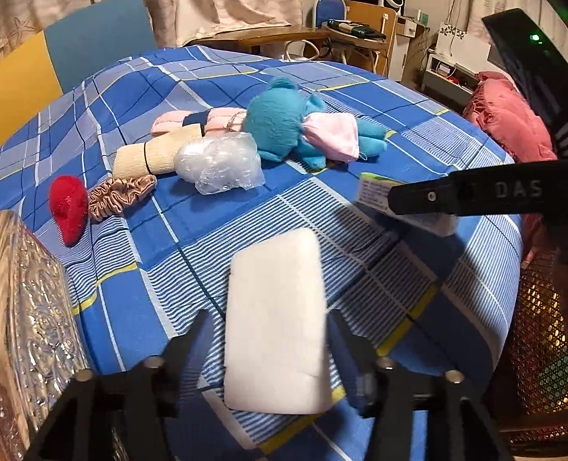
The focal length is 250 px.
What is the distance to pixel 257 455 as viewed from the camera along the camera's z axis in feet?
0.298

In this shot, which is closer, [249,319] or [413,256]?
[249,319]

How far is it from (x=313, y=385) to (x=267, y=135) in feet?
0.680

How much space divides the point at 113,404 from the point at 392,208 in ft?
0.576

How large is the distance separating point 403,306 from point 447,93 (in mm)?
2540

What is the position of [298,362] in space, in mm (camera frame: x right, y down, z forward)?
(7, 61, 103)

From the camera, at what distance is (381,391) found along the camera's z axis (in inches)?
2.46

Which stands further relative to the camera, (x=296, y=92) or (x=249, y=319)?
(x=296, y=92)

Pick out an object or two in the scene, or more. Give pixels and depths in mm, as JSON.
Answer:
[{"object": "table", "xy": [354, 89], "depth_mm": 399}]

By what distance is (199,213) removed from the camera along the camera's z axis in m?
0.207

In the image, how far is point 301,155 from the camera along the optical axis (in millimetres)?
245

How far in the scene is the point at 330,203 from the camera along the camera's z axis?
214mm

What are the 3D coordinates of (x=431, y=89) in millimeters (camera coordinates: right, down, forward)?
(1452, -1398, 1786)

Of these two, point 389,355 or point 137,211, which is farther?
point 137,211

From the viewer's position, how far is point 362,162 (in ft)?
0.834

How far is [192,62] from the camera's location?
415 mm

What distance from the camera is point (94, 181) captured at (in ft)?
0.768

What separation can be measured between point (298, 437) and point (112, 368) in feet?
0.420
